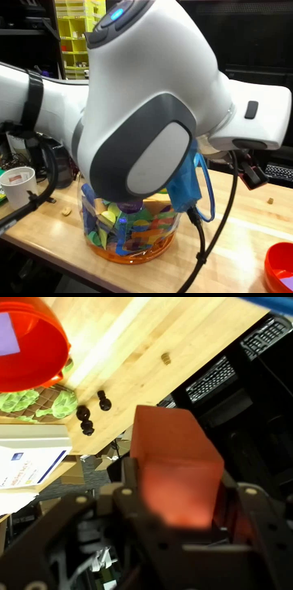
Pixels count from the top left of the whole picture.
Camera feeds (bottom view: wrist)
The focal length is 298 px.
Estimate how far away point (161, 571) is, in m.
0.075
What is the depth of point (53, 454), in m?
0.665
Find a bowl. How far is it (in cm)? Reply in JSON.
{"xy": [35, 358], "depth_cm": 40.3}
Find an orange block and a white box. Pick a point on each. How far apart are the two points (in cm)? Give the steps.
Orange block: pixel (177, 439), depth ≈ 16.3 cm
White box: pixel (18, 459), depth ≈ 64.5 cm
Offset across the image ≈ 24.9 cm
Depth offset = 64.5 - 16.3 = 48.2 cm
Straight-line distance = √(offset across the image² + depth offset²) = √(24.9² + 48.2²) = 54.3 cm
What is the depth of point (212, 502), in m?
0.148
